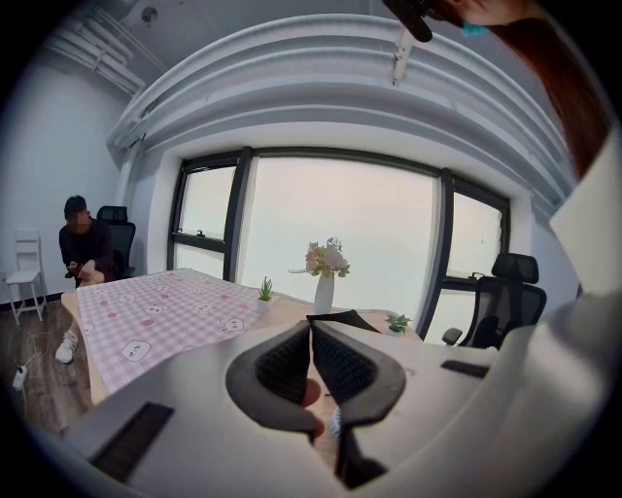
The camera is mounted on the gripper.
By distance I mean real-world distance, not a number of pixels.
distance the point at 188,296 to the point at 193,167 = 1491 mm
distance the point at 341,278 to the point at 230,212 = 1047 mm
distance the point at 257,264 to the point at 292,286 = 356 mm
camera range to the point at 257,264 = 1207 mm
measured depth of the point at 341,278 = 1097 mm
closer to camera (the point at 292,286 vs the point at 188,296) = the point at 188,296
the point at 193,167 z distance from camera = 1227 mm
